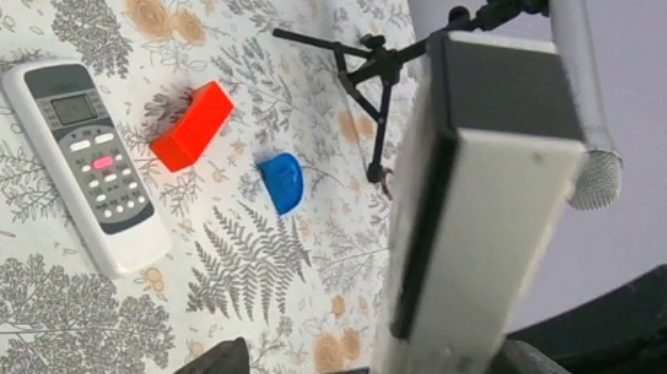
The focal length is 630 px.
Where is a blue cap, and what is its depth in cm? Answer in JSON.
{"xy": [280, 167], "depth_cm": 53.8}
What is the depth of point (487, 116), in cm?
9.5
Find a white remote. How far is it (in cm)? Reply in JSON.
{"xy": [50, 86], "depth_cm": 36.0}
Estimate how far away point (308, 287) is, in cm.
56.0
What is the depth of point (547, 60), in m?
0.105
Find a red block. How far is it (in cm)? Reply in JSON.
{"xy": [179, 145], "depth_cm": 43.1}
